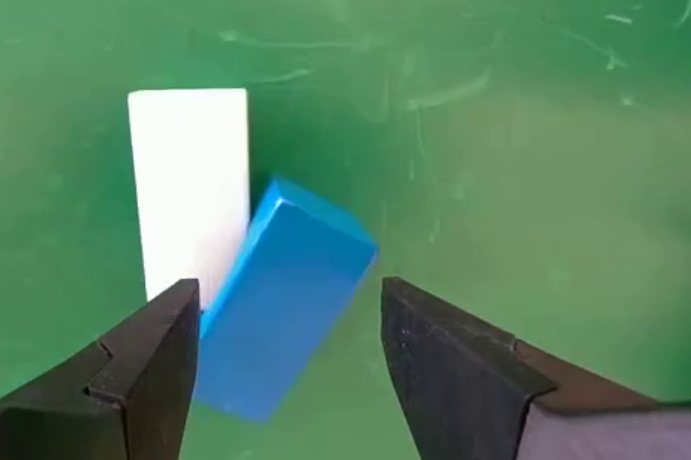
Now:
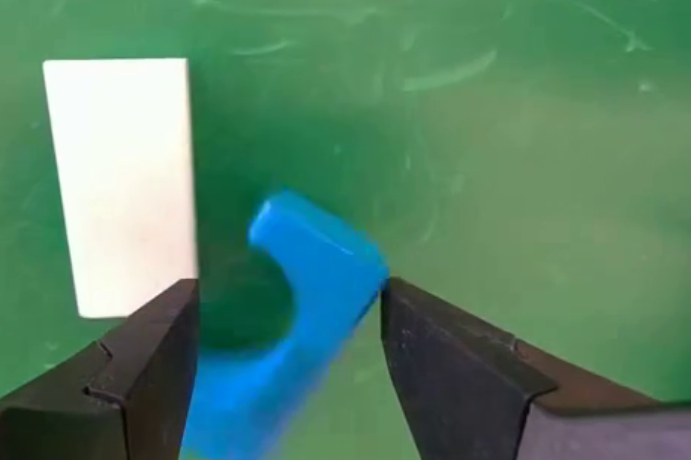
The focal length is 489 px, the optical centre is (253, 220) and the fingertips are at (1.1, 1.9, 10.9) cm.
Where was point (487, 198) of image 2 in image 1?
[487, 203]
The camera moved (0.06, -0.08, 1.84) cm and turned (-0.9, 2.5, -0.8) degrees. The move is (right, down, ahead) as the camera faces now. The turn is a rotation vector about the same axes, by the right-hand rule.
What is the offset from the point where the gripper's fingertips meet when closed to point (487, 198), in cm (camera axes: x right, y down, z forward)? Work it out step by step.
Same point in image 1: (487, 203)
Lens distortion: small
Without the rotation = (487, 203) rotated by (0.9, -2.5, 0.8) degrees = (462, 199)
Parallax in x = 462 - 487 = -25 px
Pixels from centre = 462 - 253 = 209 px
Depth = (focal length · move right - pixels from centre · move ahead) / parallax = (489 · 0.06 - 209 · 1.84) / (-25) = (29.34 - 384.56) / (-25) = -355.22 / (-25) = 14.2 cm
Right of the camera = (x - centre x) · depth / focal length = (487 - 253) · 14.2 / 489 = 6.8 cm
Down from the camera = (y - centre y) · depth / focal length = (198 - 220) · 14.2 / 489 = -0.6 cm
From the fingertips = (right, down, depth) - fingertips = (6.8, -0.6, 14.2) - (1.1, 1.9, 10.9) = (5.7, -2.5, 3.3) cm
Would closing now pinch that exact spot? no
